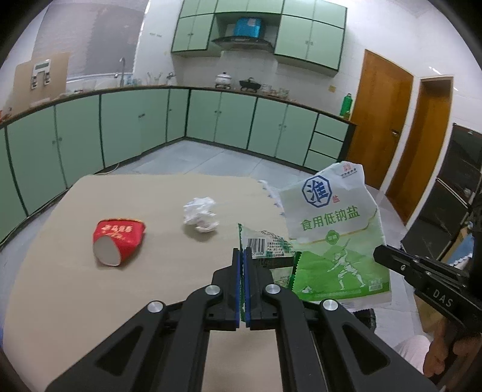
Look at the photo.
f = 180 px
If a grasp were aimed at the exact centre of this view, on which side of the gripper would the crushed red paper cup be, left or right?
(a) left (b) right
a

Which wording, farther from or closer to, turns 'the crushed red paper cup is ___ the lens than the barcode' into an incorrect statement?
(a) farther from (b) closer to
b

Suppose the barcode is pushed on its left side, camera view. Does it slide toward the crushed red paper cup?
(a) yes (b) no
b

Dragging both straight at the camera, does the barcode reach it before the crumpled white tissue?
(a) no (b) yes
b

